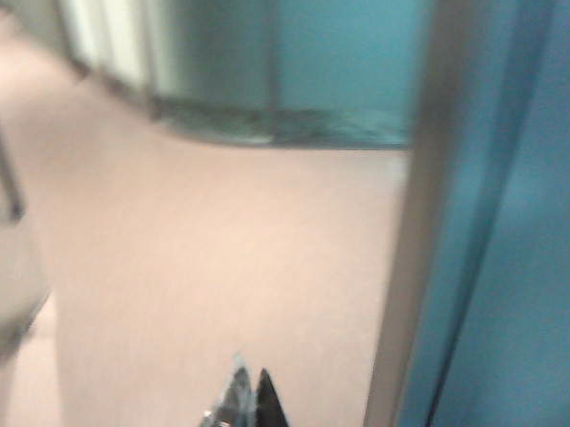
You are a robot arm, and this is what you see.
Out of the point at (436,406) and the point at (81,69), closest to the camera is the point at (436,406).
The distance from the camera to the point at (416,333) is thirty centimetres.
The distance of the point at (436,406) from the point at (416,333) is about eight centimetres.
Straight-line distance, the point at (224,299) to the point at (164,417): forty-two centimetres.
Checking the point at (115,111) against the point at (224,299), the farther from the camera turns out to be the point at (115,111).
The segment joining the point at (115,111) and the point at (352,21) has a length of one hundred fifty-eight centimetres.
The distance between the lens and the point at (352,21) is two hundred thirteen centimetres.
